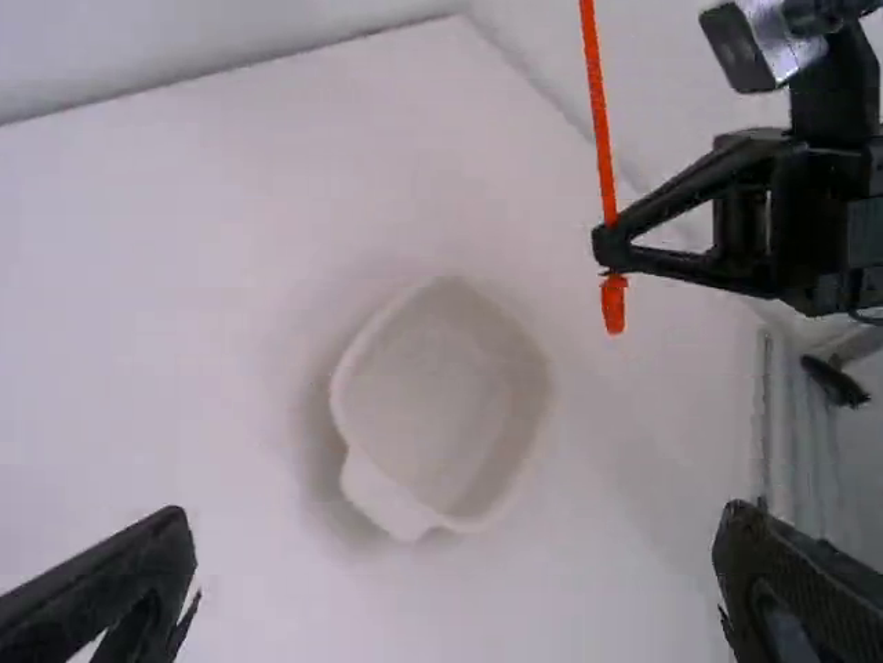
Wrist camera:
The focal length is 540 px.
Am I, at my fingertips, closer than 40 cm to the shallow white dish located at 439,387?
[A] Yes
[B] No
[A] Yes
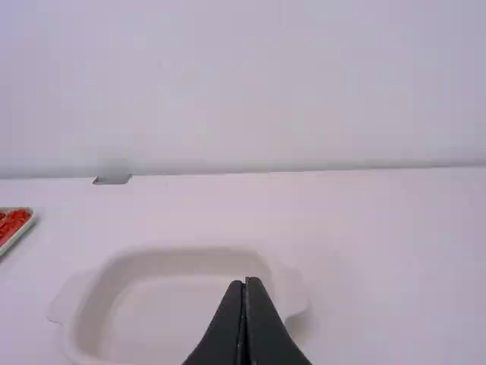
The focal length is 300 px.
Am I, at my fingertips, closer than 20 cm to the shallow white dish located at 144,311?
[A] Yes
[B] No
[B] No
